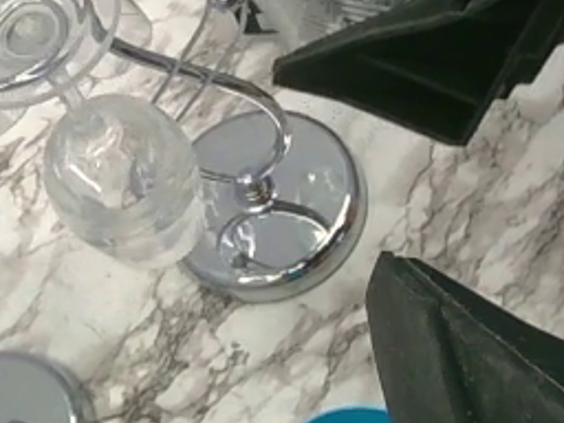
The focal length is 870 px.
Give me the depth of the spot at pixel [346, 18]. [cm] About 33.7 cm
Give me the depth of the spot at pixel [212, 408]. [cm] About 57.0 cm
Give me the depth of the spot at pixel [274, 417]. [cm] About 55.9 cm
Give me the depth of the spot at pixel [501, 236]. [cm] About 58.2 cm
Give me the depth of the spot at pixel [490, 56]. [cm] About 31.6 cm
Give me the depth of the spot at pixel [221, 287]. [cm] About 60.2 cm
